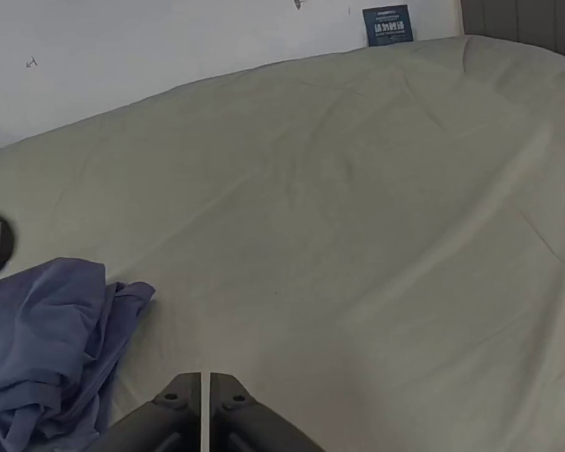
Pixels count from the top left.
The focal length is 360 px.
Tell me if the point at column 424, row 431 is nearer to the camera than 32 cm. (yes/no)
Yes

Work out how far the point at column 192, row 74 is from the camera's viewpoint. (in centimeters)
112.0 cm

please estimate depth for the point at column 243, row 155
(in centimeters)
51.8 cm

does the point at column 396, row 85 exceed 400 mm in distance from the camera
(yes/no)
Yes

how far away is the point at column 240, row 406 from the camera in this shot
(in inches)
3.3 in

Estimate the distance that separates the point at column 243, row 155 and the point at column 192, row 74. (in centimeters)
77.0 cm

